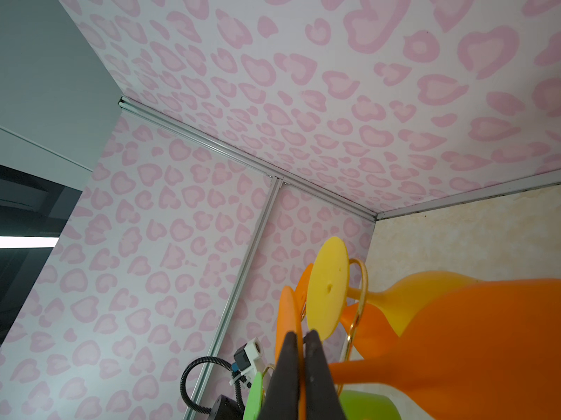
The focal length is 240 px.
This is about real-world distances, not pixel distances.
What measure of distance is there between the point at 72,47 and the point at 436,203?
2.43m

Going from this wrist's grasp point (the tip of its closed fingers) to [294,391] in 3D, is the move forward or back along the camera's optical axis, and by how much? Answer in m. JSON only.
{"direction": "back", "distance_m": 0.029}

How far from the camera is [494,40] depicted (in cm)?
24.5

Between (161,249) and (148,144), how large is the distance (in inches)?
13.02

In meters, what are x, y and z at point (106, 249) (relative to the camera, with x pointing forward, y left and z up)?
(0.779, 0.537, -0.115)

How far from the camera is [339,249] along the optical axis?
0.19 metres

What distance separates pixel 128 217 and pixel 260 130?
1.660 ft

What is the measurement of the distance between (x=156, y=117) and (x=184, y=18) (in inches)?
18.24

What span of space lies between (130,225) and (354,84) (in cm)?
76.8

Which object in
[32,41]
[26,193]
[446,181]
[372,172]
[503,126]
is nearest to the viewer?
[503,126]

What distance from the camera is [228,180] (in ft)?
2.79

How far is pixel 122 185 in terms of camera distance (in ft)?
2.65

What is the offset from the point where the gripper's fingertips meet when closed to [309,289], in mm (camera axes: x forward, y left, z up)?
(126, -22, -20)

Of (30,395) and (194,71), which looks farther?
(30,395)

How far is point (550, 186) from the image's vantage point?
13.38 inches

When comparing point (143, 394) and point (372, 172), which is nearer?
point (372, 172)

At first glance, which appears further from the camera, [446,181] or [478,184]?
[446,181]

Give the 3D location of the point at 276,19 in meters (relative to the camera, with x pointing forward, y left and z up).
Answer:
(0.349, 0.004, 0.262)

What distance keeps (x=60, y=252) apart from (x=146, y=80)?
544mm

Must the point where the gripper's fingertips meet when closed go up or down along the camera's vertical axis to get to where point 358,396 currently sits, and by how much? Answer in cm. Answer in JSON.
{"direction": "down", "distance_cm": 16.0}

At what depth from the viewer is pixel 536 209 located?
13.63 inches

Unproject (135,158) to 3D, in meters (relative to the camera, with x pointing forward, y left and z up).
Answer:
(0.820, 0.475, 0.160)

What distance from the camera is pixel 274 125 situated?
0.61 m

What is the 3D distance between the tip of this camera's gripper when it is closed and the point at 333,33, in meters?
0.37

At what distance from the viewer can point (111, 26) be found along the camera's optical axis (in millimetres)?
530

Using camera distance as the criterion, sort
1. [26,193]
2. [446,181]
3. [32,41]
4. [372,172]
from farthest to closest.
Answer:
[26,193] → [32,41] → [372,172] → [446,181]

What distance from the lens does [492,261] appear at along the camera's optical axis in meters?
0.39
